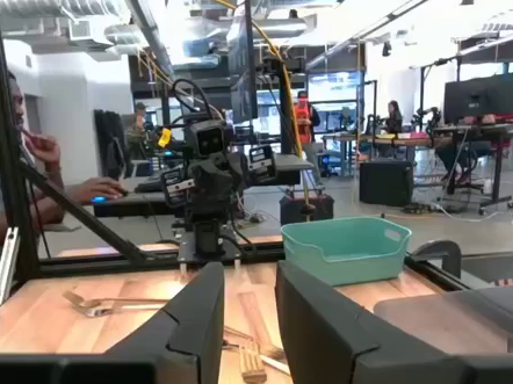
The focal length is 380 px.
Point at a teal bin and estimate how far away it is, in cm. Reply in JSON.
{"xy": [353, 241], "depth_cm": 74.2}
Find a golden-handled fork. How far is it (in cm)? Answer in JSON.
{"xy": [252, 367], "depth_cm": 43.0}
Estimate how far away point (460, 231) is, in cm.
344.5
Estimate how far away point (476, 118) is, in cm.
382.7
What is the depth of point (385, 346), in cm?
6.1
